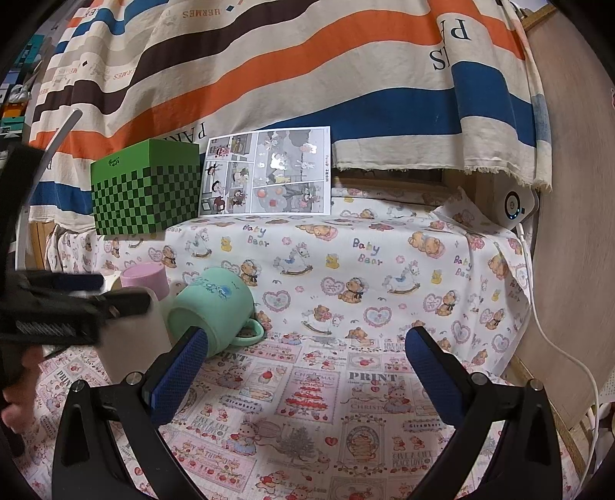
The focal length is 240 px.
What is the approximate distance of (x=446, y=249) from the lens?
0.248m

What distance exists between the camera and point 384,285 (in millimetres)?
270

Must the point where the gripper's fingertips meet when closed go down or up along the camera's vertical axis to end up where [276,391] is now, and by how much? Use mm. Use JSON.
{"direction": "down", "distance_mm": 97}

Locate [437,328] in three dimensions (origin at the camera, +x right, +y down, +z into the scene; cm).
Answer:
(17.6, 9.4, 27.8)

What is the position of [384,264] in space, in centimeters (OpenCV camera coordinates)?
(8.7, 0.6, 26.1)

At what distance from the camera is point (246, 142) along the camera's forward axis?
1.215 ft

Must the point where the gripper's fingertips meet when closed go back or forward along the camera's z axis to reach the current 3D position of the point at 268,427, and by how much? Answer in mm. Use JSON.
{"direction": "forward", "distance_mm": 39}

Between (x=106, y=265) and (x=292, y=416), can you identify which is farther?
(x=106, y=265)

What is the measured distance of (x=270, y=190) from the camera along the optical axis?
0.364 m

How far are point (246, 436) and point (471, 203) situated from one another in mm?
439

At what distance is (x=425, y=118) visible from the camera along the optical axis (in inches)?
9.33

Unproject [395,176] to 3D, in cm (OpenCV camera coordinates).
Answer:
(14.8, -13.9, 36.2)

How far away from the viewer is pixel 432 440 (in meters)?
0.138

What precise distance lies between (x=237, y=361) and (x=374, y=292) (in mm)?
184

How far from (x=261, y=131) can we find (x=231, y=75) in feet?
0.446

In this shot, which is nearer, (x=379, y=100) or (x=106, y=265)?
(x=379, y=100)

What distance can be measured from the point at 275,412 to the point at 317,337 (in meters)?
0.137

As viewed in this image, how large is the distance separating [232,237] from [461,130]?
328mm

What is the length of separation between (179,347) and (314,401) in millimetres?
165

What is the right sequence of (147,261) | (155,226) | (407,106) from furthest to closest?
1. (147,261)
2. (155,226)
3. (407,106)

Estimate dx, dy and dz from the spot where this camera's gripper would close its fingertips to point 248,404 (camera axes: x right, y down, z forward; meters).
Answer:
(-0.058, 0.103, 0.064)

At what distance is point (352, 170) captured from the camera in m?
0.363

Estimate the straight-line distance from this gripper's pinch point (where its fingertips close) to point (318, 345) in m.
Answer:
0.178

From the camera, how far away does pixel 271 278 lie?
0.293 m

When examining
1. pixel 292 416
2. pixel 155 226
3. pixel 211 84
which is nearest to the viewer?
pixel 292 416

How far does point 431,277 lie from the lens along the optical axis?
0.259 meters

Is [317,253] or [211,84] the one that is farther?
[211,84]
